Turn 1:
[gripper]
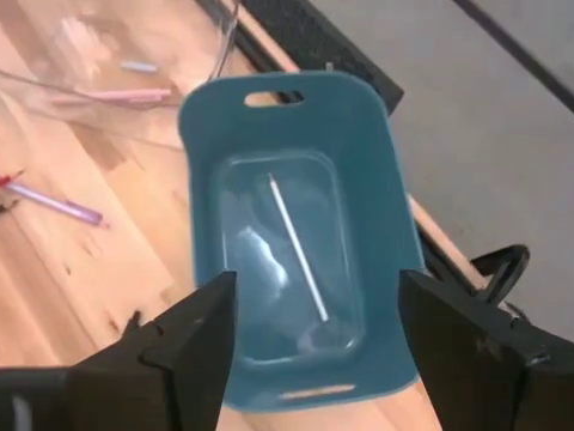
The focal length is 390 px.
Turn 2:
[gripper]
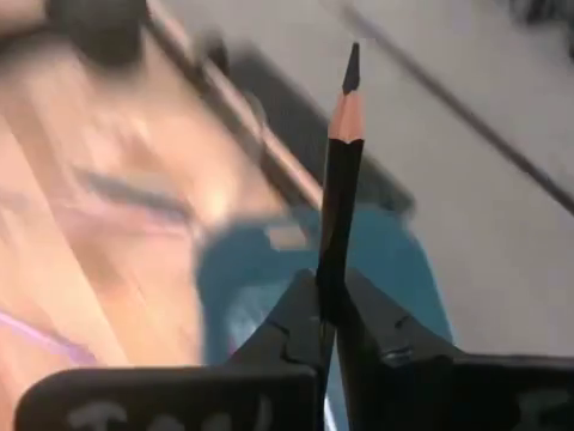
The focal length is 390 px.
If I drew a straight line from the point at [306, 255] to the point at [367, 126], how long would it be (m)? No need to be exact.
1.5
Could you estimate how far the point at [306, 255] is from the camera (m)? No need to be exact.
0.4
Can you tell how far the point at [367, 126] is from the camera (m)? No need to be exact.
1.8
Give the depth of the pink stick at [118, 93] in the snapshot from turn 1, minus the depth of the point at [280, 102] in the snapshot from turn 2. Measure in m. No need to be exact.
-0.5
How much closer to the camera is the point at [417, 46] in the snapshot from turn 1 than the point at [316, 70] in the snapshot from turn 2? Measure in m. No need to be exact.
0.3
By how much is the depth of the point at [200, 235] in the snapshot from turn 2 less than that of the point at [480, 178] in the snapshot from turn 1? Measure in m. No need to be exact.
1.0
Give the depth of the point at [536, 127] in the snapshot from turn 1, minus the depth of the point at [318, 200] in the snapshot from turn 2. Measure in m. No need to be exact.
1.1
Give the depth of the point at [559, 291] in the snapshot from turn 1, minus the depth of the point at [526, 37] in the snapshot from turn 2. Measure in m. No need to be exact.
-0.9
